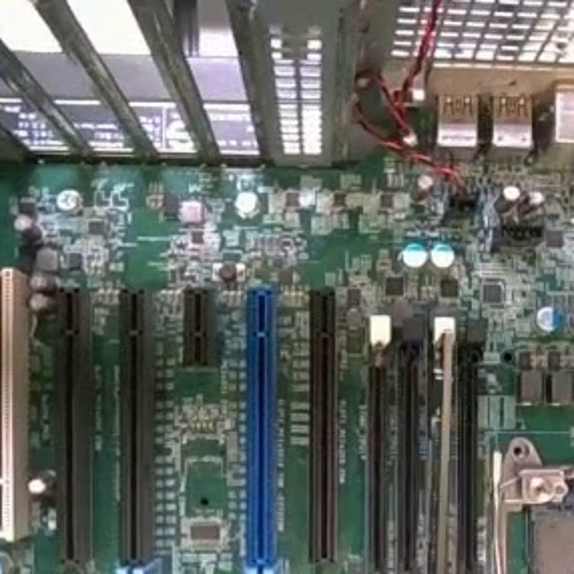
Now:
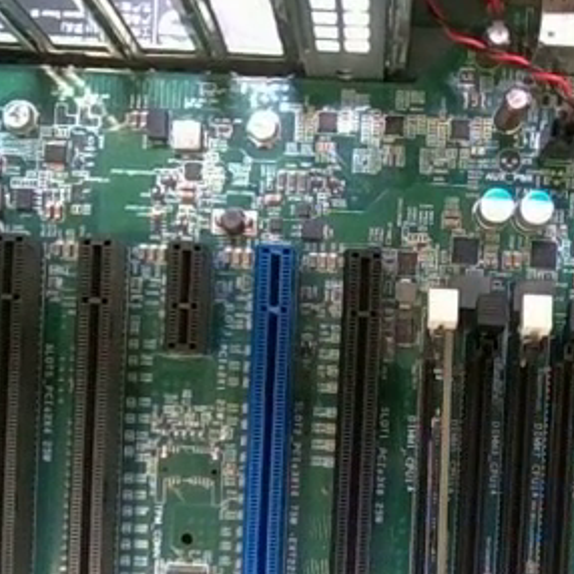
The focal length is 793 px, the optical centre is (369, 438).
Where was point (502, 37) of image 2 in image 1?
[412, 139]
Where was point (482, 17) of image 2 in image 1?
[398, 127]
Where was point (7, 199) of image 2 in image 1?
[61, 261]
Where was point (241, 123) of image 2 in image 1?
[230, 201]
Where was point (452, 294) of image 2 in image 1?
[386, 318]
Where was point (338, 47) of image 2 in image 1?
[298, 147]
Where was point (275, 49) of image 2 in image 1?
[253, 148]
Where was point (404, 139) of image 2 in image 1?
[347, 209]
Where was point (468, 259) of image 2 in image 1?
[397, 293]
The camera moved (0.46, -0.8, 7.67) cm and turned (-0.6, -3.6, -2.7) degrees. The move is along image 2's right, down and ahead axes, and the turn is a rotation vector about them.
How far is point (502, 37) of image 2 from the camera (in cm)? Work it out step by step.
Match in image 1: (412, 139)
Lens distortion: small
Without the rotation = (412, 139) rotated by (0.6, 3.6, 2.7) degrees = (477, 131)
Shift in y = 131 − 37 = 94 px
Pixels from centre = 131 − 438 = -307 px
Depth = (focal length × move down − pixels from centre × move ahead) ÷ shift = (793 × (-0.8) − (-307) × 7.67) ÷ 94 = (-634.4 − (-2354.69)) ÷ 94 = 1720.29 ÷ 94 = 18.3 cm
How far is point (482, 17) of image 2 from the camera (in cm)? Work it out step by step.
Match in image 1: (398, 127)
Lens distortion: small
Without the rotation = (398, 127) rotated by (0.6, 3.6, 2.7) degrees = (463, 119)
Shift in y = 119 − 17 = 102 px
Pixels from centre = 119 − 438 = -319 px
Depth = (focal length × move down − pixels from centre × move ahead) ÷ shift = (793 × (-0.8) − (-319) × 7.67) ÷ 102 = (-634.4 − (-2446.73)) ÷ 102 = 1812.33 ÷ 102 = 17.8 cm
